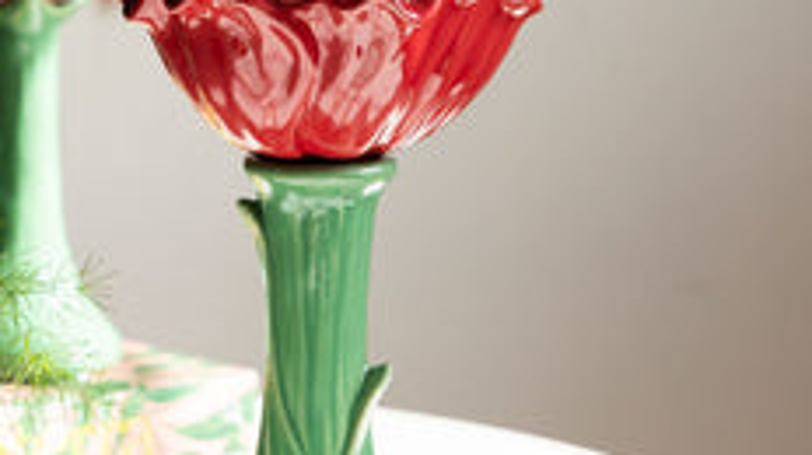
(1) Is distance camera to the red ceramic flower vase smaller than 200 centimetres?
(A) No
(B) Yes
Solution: B
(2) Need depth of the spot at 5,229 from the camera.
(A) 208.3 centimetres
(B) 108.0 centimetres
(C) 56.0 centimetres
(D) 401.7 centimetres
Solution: B
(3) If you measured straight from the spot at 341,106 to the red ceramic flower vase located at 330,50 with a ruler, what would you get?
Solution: 2.1 centimetres
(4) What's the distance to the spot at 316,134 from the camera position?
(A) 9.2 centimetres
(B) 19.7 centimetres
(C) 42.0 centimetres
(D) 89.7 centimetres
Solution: D
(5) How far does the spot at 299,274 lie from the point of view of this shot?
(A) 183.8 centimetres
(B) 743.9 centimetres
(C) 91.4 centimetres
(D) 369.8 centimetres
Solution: C
